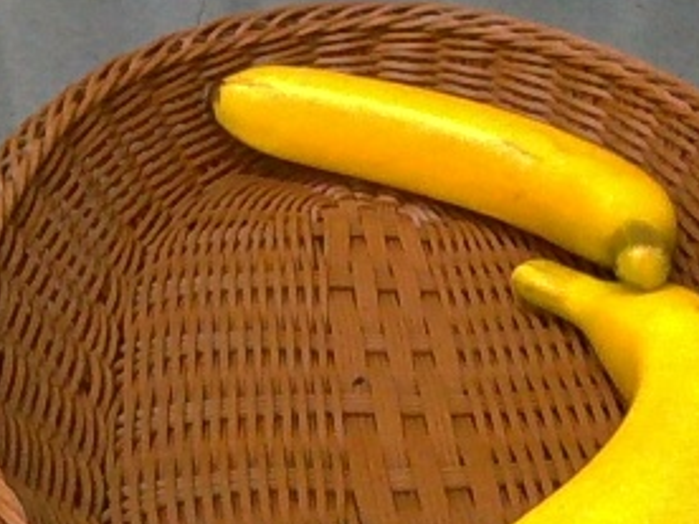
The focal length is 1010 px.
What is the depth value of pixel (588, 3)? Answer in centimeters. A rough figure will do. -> 63
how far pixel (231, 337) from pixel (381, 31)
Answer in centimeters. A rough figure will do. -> 16
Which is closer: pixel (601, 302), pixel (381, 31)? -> pixel (601, 302)
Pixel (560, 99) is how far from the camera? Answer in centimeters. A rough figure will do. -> 41
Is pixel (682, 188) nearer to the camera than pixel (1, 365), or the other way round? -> pixel (1, 365)
